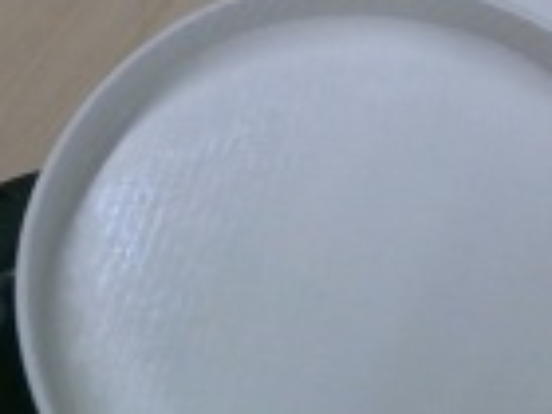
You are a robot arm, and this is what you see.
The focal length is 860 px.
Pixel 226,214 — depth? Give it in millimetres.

Close to 80 mm.

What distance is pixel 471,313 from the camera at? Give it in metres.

The depth is 0.076 m.

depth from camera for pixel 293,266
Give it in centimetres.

It's about 7.8 cm away.

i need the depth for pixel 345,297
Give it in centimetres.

It's about 7.7 cm away.

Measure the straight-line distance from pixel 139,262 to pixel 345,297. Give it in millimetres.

roughly 19 mm

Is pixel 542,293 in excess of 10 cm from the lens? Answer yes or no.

no

